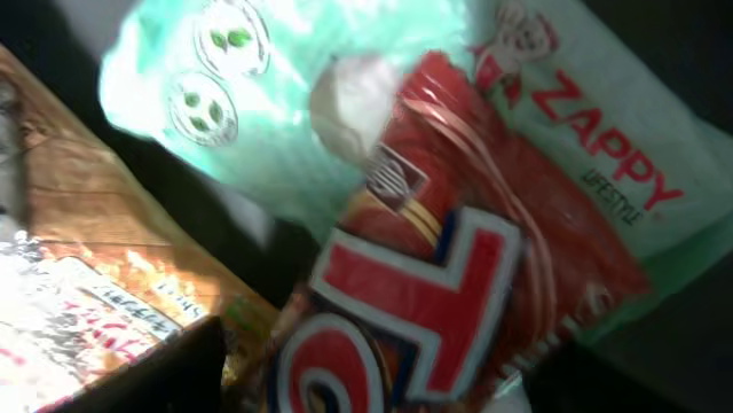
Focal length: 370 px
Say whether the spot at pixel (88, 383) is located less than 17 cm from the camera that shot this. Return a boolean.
true
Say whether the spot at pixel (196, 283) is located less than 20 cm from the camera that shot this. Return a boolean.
true
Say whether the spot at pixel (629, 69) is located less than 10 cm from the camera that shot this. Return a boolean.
true
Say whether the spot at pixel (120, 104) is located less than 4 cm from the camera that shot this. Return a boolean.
false
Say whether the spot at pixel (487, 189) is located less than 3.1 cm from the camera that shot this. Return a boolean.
false
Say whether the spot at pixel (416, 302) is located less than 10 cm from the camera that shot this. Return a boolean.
true
